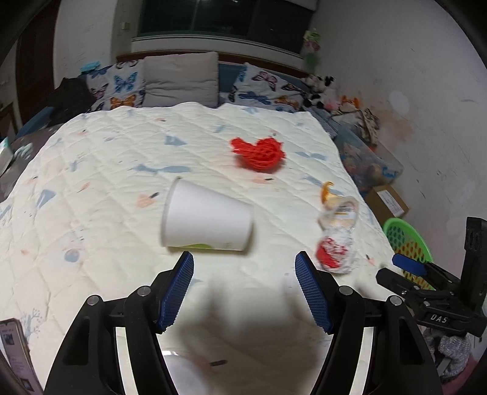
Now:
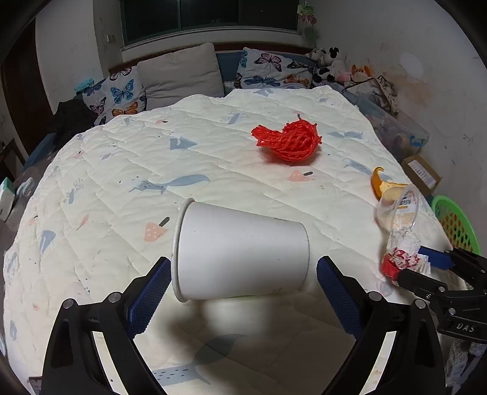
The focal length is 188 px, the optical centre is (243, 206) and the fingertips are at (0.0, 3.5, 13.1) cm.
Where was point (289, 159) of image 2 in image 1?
[255, 166]
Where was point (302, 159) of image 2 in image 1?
[265, 168]
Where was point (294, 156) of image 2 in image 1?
[260, 164]
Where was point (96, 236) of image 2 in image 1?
[94, 199]
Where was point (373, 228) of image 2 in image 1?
[314, 226]
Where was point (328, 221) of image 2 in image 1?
[276, 214]
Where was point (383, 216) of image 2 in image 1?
[324, 218]
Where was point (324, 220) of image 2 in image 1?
[273, 213]
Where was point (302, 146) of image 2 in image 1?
[267, 158]
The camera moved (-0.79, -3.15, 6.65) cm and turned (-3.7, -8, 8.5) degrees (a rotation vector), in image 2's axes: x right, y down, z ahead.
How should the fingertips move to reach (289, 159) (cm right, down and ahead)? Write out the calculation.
In image 1: (255, 166)
Lens distortion: too large to triangulate
Depth by eye ≈ 23.3 cm
Right of the camera ≈ 6.0 cm
Down from the camera ≈ -6.1 cm
Offset = (right, down, depth) - fingertips = (6.0, -6.1, 23.3) - (0.0, 3.5, 13.1) = (6.0, -9.6, 10.2) cm
Is that point where the fingertips would close? no
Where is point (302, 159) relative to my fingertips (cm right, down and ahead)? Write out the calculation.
In image 1: (265, 168)
Lens distortion: too large to triangulate
Depth by eye ≈ 23.0 cm
Right of the camera ≈ 7.7 cm
Down from the camera ≈ -6.1 cm
Offset = (right, down, depth) - fingertips = (7.7, -6.1, 23.0) - (0.0, 3.5, 13.1) = (7.7, -9.6, 9.9) cm
Is that point where the fingertips would close? no
